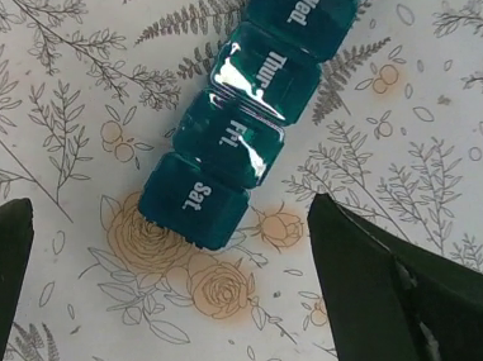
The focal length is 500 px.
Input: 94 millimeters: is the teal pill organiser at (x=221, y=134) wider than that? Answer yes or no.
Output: No
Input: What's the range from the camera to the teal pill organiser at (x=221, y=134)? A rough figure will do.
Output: Around 19 centimeters
